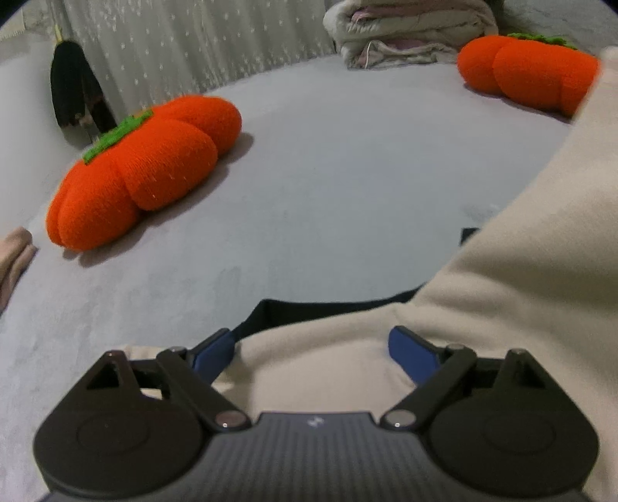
Q1. what depth is the spot at pixel [513, 128] at
Tell me briefly.
A1. Maybe 29.5 centimeters.

Q2. The spot at pixel [511, 99] is it farther from camera than the spot at pixel [173, 51]?
A2. No.

Q3. At what distance from the camera does the spot at pixel [359, 130] appear? Tell me briefly.
A3. Roughly 35.8 centimeters from the viewpoint.

Q4. In this picture, how far from the camera is the spot at pixel [330, 192]? Tell me briefly.
A4. Somewhere near 27.1 centimeters.

